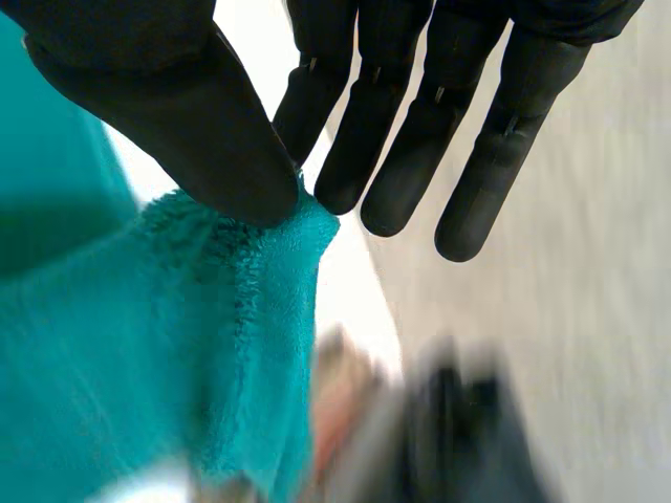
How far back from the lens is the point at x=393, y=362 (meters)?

0.606

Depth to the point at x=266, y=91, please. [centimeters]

48.7

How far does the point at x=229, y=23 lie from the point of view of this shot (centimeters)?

45.1

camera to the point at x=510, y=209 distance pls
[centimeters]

56.5

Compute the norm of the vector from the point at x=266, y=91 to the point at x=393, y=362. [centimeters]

40.8

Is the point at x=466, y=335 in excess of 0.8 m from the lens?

nope

